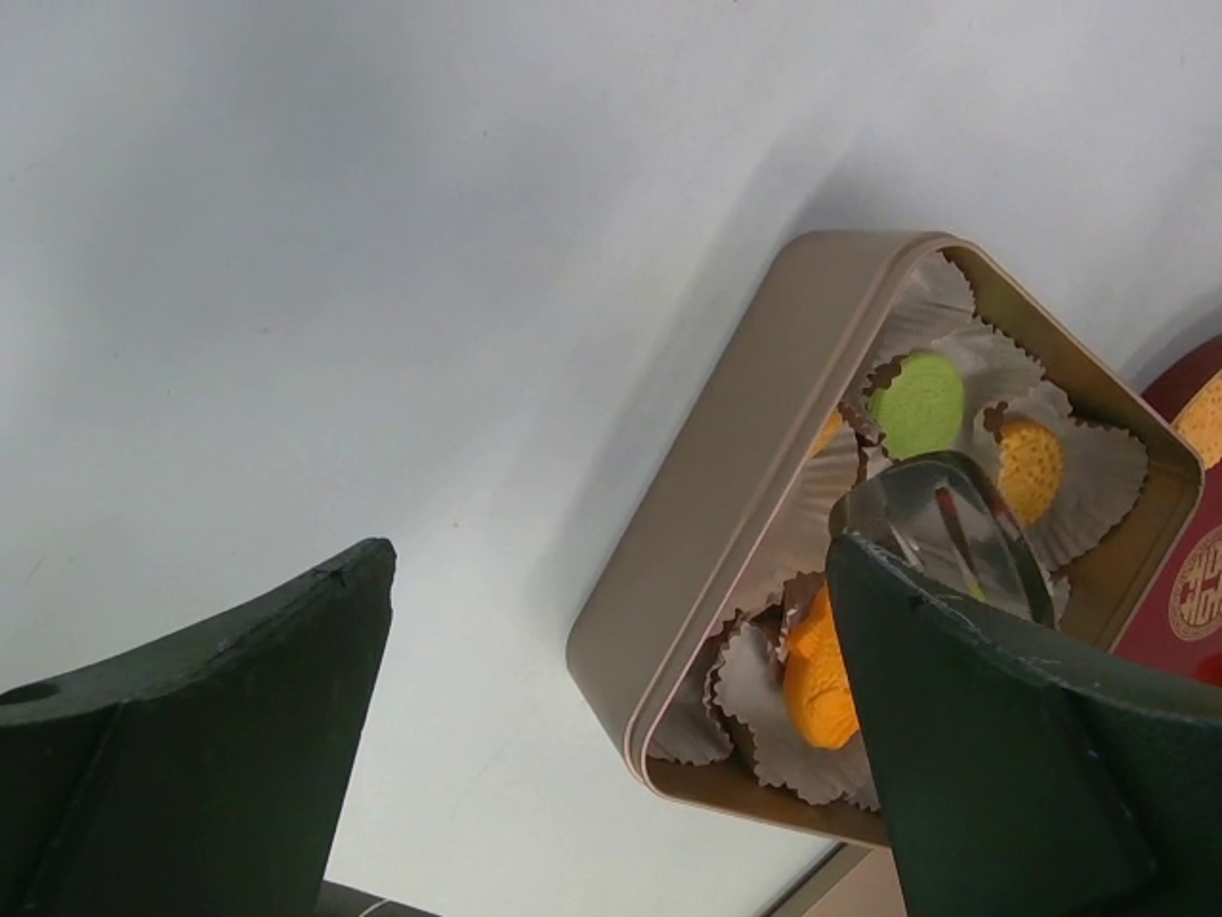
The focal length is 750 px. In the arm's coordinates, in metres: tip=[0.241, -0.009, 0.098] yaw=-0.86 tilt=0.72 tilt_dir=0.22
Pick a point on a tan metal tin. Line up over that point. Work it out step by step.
Tan metal tin: pixel (699, 554)
Spot straight below the gripper: (500, 453)
Error right in the picture ≈ 0.047 m
Error up in the picture ≈ -0.026 m
Picture right, in the arm's axes = (cos(yaw), sin(yaw)) = (cos(-0.86), sin(-0.86)) = (0.652, -0.758)
Picture up, in the arm's axes = (-sin(yaw), cos(yaw)) = (0.758, 0.652)
Move = error right * picture right + error up * picture up = 0.047 * (0.652, -0.758) + (-0.026) * (0.758, 0.652) = (0.011, -0.053) m
Target = tip + move = (0.241, -0.009) + (0.011, -0.053) = (0.252, -0.062) m
Distance to move = sqrt(0.011^2 + (-0.053)^2) = 0.054 m
Already lined up (within 0.02 m)? 0.054 >= 0.02, so no
